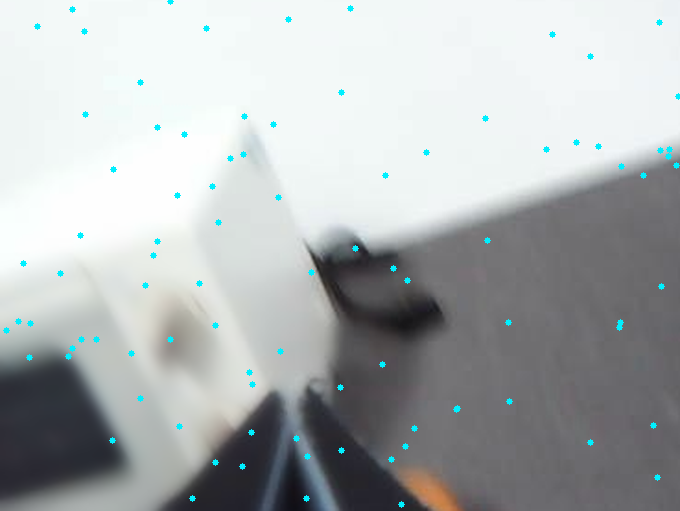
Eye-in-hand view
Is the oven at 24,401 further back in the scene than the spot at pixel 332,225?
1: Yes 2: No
2
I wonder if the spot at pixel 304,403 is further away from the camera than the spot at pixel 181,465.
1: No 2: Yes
1
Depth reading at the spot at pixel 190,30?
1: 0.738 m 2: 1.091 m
1
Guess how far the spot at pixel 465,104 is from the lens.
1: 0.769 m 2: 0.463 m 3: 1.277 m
1
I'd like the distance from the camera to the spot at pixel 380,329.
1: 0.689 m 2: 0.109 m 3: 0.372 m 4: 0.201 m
1
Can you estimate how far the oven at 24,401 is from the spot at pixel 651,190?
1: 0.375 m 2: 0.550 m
2
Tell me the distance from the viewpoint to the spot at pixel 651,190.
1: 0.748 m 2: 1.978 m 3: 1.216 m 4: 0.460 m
1
